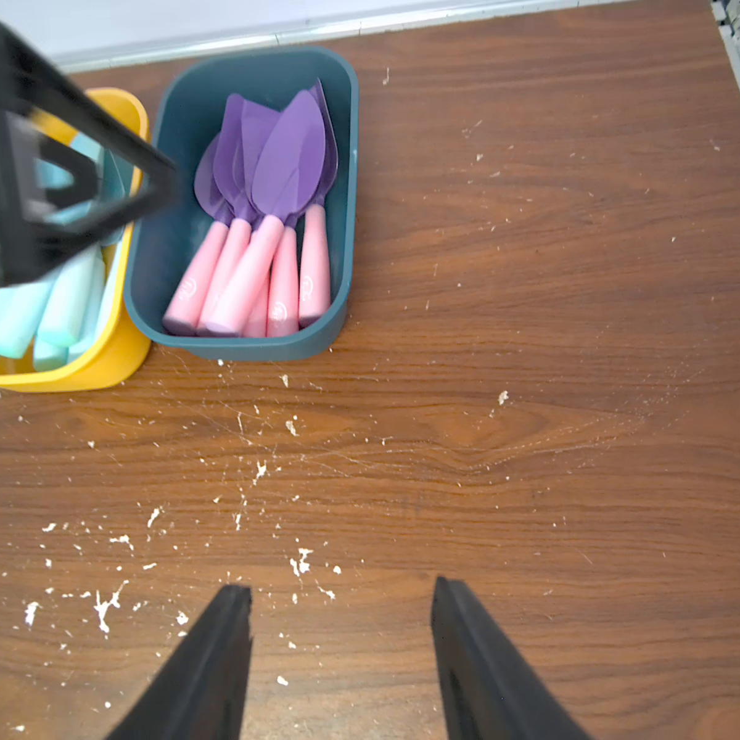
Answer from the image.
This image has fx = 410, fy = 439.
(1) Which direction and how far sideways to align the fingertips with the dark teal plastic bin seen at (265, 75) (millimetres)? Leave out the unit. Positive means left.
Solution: 58
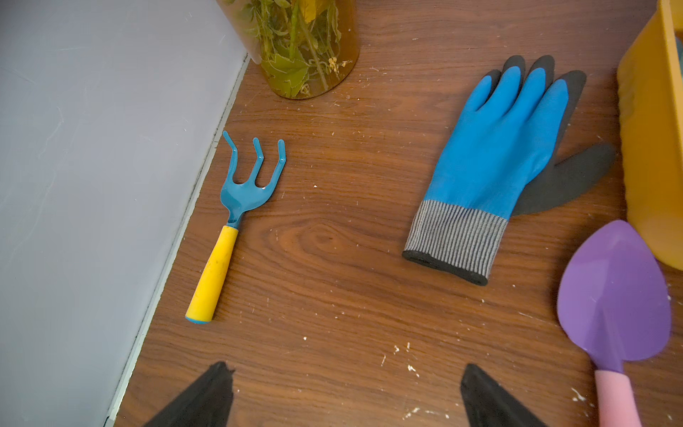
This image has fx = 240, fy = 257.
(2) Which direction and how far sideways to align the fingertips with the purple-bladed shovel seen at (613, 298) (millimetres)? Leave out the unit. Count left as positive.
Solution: -220
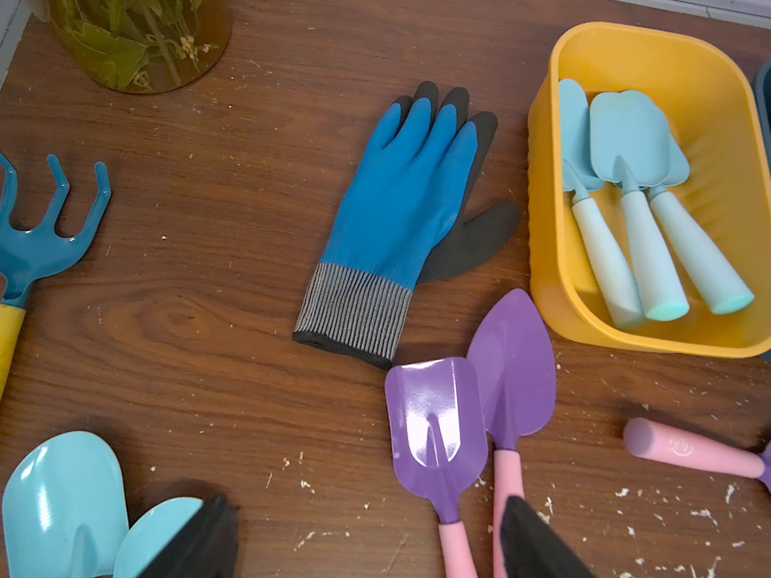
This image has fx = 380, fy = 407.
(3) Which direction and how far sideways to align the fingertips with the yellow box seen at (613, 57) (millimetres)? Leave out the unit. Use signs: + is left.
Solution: -220
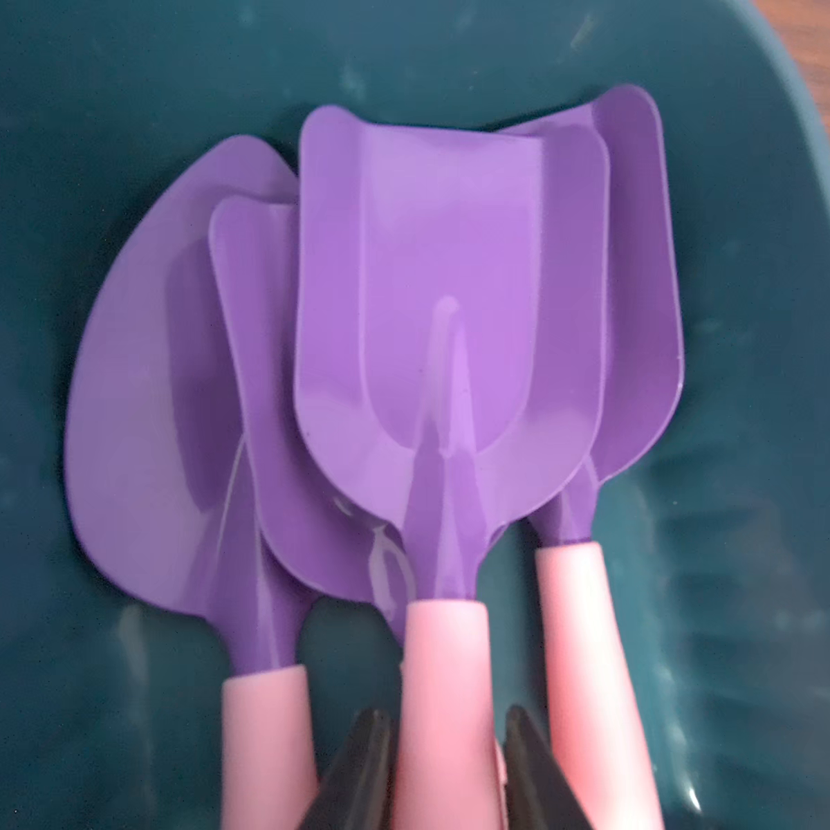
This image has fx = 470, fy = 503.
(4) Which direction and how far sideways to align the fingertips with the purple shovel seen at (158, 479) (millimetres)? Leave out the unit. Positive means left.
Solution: 61
